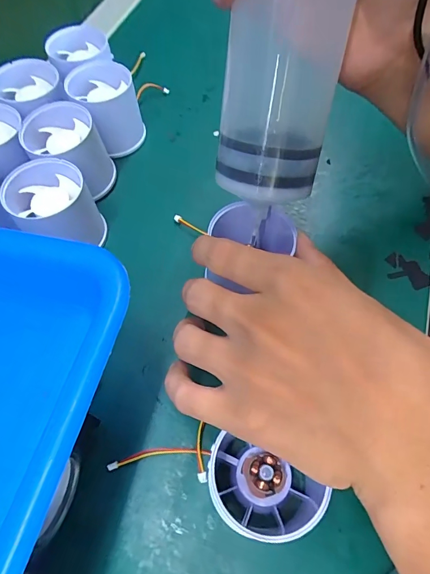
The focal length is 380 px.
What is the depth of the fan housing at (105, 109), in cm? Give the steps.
Edge pixels: (80, 65), (139, 148)
Physical size ≈ 8.3 cm
Size in the image = √((139 - 80)² + (148 - 65)²) = 102 px
Distance from the camera = focal length · physical size / size in the image = 380 · 8.3 / 102 = 30.9 cm
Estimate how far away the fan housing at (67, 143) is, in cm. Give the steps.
Edge pixels: (24, 119), (116, 179)
Physical size ≈ 8.1 cm
Size in the image = √((116 - 24)² + (179 - 119)²) = 110 px
Distance from the camera = focal length · physical size / size in the image = 380 · 8.1 / 110 = 28.0 cm
